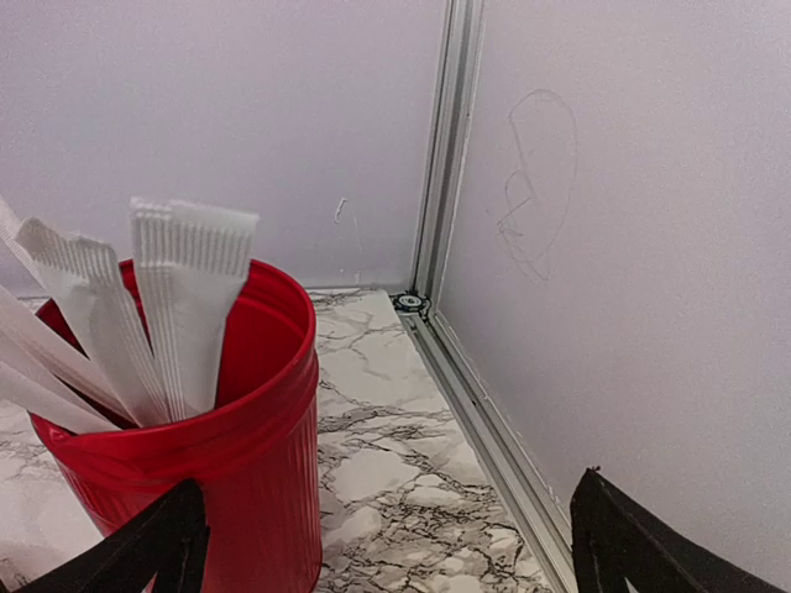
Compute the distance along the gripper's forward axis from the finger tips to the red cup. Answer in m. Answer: 0.016 meters from the fingertips.
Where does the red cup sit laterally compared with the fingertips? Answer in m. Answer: 0.038 meters left or so.
